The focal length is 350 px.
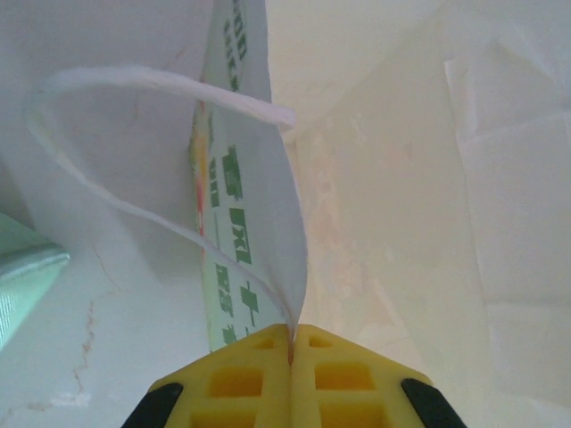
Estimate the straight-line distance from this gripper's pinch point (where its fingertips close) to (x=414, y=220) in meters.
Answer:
0.111

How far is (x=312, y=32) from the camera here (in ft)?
0.442

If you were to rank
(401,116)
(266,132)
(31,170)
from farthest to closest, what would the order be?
1. (31,170)
2. (401,116)
3. (266,132)

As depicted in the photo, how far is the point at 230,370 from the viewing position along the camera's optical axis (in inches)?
2.78

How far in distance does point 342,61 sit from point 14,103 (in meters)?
0.283

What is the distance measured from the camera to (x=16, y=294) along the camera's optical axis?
0.198 m

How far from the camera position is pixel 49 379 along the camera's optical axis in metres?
0.295

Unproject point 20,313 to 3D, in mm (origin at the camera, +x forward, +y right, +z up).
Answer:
(236, -181, -68)

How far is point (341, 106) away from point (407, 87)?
0.125 ft

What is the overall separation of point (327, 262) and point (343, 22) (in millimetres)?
146

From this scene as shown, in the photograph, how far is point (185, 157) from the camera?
333 millimetres

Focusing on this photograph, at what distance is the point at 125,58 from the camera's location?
0.315 metres

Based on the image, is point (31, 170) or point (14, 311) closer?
point (14, 311)

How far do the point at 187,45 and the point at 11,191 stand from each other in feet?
0.658

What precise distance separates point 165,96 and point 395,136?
234mm

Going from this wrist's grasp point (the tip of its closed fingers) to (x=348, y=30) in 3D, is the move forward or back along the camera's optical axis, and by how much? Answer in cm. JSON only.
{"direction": "forward", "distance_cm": 4.5}

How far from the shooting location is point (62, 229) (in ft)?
0.981

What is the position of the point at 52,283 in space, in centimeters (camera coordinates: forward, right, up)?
(29.6, -19.9, -6.0)

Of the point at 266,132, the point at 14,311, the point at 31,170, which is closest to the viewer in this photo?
the point at 266,132

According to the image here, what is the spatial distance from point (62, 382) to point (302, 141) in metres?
0.288

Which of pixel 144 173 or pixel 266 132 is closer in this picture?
pixel 266 132

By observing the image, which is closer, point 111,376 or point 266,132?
point 266,132

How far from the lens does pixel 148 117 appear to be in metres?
0.322

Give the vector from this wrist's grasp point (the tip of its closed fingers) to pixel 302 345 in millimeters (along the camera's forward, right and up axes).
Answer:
(-16, 2, 5)

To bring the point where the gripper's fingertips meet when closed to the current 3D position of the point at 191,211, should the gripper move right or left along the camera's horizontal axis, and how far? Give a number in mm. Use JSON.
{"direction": "left", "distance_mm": 92}

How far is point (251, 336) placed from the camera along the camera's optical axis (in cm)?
8.3

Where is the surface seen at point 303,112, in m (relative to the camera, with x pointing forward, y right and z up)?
(0.201, 0.010, 0.058)
